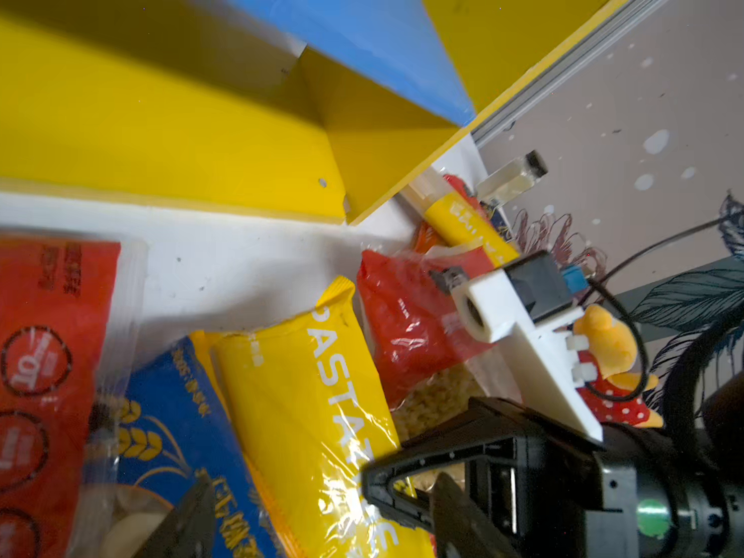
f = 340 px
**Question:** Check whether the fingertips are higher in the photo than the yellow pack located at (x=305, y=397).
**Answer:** no

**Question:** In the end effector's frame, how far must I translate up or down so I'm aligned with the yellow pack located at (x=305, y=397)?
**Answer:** 35 millimeters down

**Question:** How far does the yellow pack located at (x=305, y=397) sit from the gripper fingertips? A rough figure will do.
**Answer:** 81 millimeters

